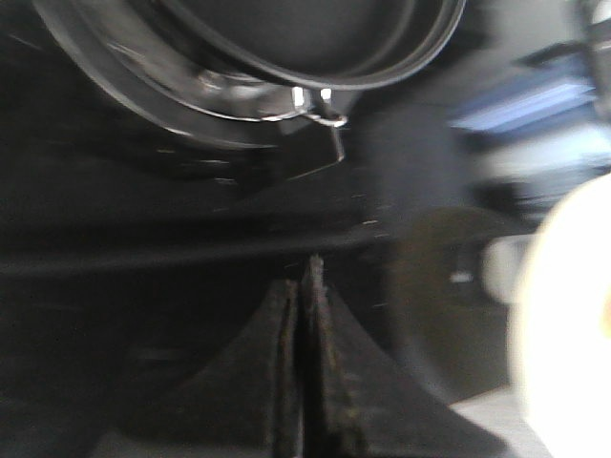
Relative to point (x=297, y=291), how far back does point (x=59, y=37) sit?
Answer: 9.2 cm
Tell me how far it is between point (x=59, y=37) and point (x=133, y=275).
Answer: 11.3 cm
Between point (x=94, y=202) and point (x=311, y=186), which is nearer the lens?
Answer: point (x=94, y=202)
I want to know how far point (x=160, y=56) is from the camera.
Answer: 22.1 cm
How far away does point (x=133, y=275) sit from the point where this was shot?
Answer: 21.1 cm
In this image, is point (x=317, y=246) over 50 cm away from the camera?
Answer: no
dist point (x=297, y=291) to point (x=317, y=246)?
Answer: 13.3 cm
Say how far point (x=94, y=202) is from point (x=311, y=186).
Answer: 11.0 cm
